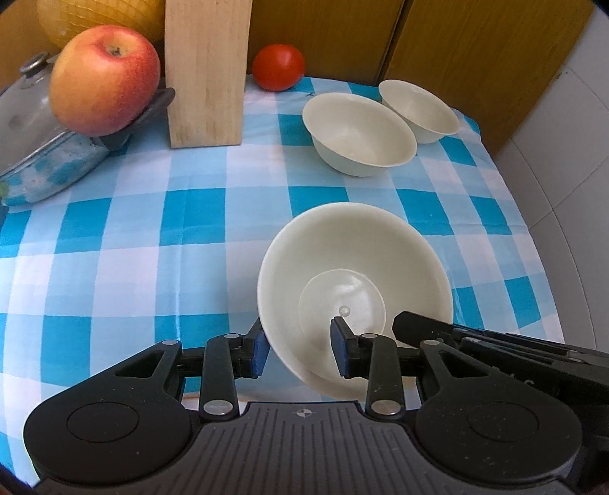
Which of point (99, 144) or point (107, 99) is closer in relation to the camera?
point (107, 99)

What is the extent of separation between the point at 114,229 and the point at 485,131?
64.3 cm

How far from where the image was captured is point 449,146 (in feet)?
1.112

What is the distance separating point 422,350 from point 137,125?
22.2 cm

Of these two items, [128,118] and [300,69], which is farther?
[300,69]

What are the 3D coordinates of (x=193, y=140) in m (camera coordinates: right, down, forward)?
(-0.106, -0.112, 0.245)

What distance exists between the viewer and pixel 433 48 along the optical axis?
1.009 ft

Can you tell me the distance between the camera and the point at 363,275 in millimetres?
181

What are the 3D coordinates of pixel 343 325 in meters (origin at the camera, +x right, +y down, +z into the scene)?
(0.020, 0.033, 0.132)

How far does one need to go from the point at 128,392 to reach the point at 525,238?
417 mm

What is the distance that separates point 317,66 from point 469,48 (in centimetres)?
25.0

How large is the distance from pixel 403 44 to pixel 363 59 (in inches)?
2.66

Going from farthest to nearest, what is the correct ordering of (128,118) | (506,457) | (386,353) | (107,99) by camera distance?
(128,118), (107,99), (386,353), (506,457)

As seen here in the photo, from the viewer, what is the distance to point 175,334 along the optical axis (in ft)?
0.583

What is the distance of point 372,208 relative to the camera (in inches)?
6.42

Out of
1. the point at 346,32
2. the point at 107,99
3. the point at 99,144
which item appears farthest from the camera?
the point at 346,32

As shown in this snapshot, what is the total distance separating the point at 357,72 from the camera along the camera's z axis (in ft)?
1.179

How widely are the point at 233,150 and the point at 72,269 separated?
0.617ft

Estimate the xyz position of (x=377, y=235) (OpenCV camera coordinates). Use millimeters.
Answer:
(46, -12, 168)

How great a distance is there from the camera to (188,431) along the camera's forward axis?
0.049 metres

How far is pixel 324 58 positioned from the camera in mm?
333

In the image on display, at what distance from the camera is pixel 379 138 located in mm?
281
